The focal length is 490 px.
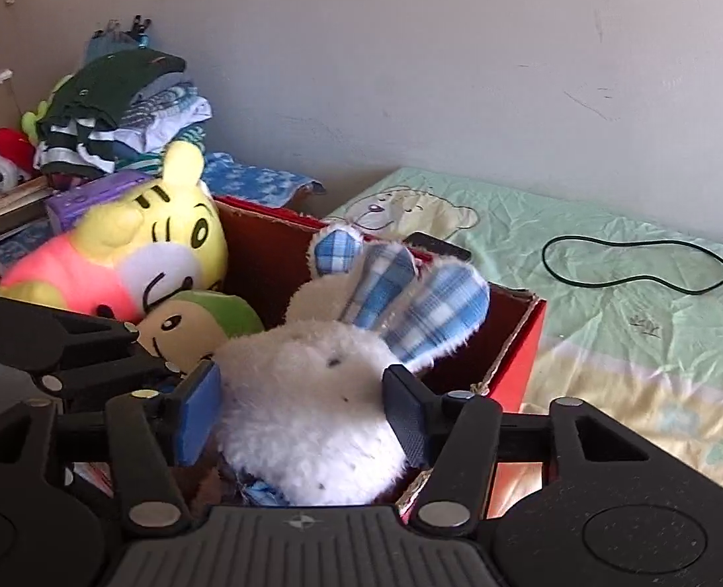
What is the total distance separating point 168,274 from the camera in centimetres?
29.3

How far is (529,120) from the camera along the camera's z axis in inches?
21.85

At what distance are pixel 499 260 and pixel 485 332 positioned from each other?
24.9 cm

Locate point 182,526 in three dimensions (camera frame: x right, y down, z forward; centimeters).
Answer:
(-2.2, 3.0, 5.5)

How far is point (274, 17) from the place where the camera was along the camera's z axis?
2.201 ft

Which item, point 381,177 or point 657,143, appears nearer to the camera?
point 657,143

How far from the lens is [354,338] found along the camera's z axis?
0.502 feet

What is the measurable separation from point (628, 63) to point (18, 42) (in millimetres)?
1770

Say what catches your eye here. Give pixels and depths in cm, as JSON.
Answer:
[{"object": "bed", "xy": [665, 324], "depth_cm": 38.8}]

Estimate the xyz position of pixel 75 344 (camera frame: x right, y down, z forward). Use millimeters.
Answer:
(-103, 20, 158)

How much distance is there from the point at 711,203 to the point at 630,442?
1.808 feet

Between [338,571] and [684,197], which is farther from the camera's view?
[684,197]

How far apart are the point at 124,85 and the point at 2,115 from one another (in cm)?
61.2

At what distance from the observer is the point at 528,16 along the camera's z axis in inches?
18.90

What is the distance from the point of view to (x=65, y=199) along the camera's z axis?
0.571m

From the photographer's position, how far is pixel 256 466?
0.147 metres

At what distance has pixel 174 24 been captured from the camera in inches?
31.47

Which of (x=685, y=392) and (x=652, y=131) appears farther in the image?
(x=652, y=131)
